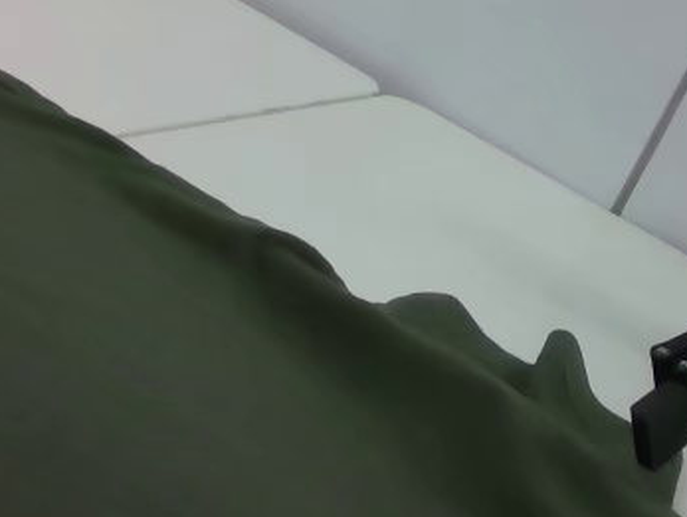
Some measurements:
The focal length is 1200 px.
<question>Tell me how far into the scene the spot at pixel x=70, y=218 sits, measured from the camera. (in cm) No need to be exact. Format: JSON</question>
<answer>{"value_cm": 50}</answer>
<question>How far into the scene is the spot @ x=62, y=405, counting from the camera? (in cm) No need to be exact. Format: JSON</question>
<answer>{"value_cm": 39}</answer>
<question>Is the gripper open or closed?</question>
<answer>Can't tell; only part is visible.</answer>
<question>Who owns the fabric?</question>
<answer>Can't tell from the photo.</answer>
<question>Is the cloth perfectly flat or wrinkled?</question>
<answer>The cloth is wrinkled, with raised folds along its edge.</answer>
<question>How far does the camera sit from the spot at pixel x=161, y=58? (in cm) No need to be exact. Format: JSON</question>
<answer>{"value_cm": 74}</answer>
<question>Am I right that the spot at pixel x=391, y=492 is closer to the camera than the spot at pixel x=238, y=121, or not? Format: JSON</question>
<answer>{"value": true}</answer>
